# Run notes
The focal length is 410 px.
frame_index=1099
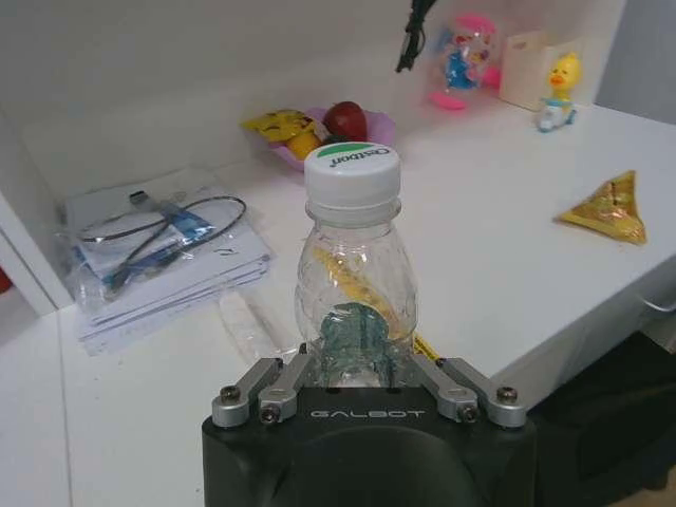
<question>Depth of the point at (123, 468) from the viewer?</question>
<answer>32.8 centimetres.</answer>
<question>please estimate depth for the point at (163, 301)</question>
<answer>46.3 centimetres.</answer>
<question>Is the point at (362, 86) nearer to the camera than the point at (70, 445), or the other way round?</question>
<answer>The point at (70, 445).</answer>
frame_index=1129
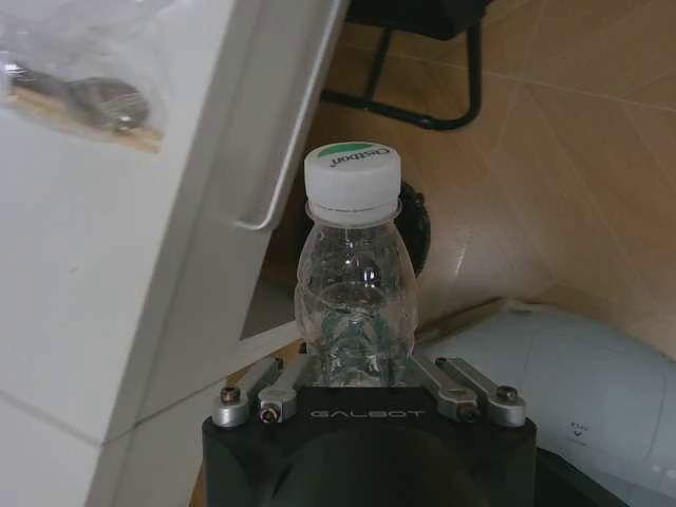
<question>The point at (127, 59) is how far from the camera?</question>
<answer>31.4 centimetres.</answer>
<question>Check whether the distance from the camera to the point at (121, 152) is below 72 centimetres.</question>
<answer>Yes.</answer>
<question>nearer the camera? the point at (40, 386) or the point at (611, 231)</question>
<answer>The point at (40, 386).</answer>
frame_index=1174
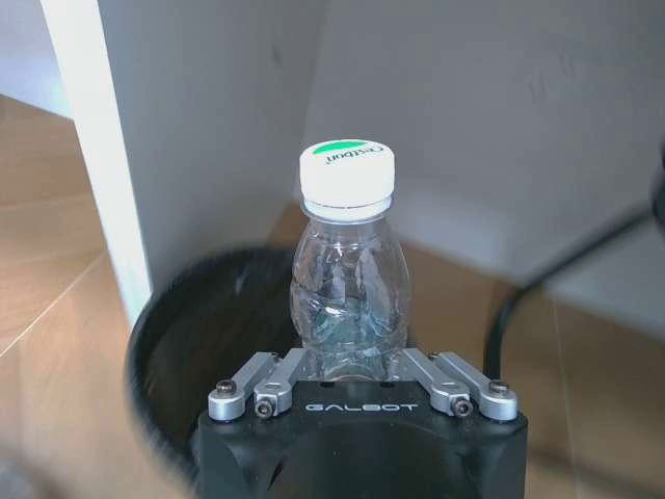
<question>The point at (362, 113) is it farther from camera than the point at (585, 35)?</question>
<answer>Yes.</answer>
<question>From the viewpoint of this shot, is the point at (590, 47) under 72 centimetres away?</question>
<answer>Yes.</answer>
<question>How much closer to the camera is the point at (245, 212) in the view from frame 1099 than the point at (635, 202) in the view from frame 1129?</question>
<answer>29.7 centimetres.</answer>
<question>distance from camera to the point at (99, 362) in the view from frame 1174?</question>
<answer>56.4 centimetres.</answer>
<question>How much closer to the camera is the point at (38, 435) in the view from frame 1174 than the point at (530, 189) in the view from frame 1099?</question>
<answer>11.7 centimetres.</answer>
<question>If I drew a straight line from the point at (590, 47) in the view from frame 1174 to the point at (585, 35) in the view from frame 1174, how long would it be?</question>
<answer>1.7 centimetres.</answer>
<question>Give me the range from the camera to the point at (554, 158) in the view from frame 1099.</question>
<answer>67.4 centimetres.</answer>
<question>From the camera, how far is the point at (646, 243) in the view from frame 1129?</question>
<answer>87.5 centimetres.</answer>
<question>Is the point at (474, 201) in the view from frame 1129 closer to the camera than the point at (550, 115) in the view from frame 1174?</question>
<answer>No.</answer>
